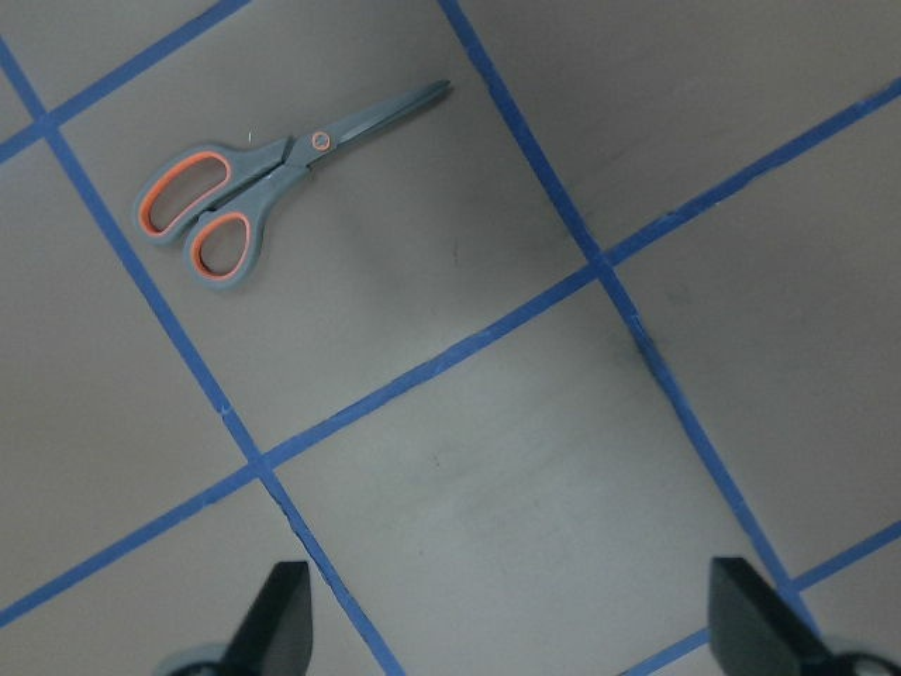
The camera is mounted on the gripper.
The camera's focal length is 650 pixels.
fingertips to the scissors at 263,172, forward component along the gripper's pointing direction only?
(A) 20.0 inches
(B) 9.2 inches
(B) 9.2 inches
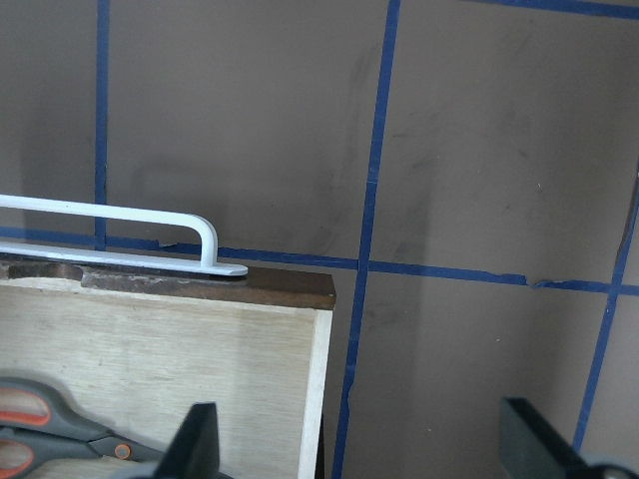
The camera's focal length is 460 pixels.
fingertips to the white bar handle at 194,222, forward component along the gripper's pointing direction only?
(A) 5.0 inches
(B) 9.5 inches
(A) 5.0 inches
